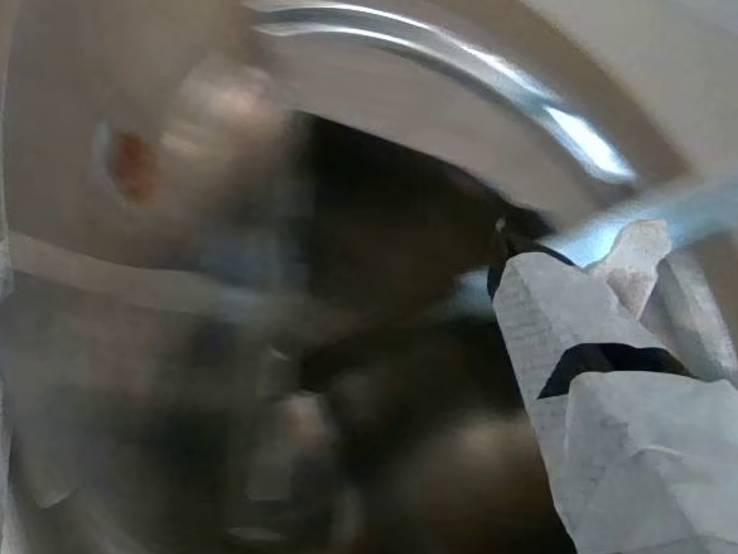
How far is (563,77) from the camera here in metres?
0.30

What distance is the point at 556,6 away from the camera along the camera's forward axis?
32.2 cm

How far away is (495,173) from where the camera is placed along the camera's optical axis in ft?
0.89

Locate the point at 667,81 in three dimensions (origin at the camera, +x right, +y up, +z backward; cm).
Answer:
(11.2, 7.5, -34.4)

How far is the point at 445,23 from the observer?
0.28 m

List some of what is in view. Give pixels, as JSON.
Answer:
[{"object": "blurred lid", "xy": [124, 81]}]

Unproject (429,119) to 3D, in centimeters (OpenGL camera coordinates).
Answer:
(1.7, 4.9, -26.3)

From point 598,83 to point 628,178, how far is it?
0.04m

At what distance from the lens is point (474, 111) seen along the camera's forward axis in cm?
27.6

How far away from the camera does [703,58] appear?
362mm

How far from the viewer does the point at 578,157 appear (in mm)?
294

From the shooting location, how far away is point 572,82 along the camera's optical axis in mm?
299
